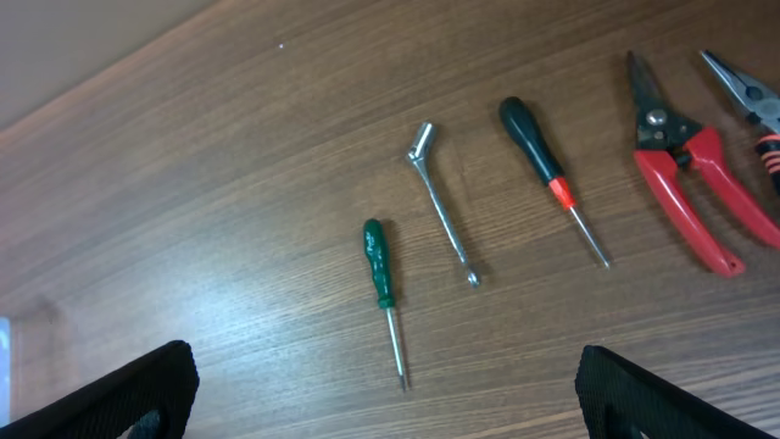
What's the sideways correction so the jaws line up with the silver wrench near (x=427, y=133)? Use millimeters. 32 mm right, more or less.
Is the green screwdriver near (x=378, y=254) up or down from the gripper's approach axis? It's down.
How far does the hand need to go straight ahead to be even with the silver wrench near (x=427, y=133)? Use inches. 10.2 in along the approach axis.
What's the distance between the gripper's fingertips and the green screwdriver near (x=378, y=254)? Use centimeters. That's about 22.3 cm.
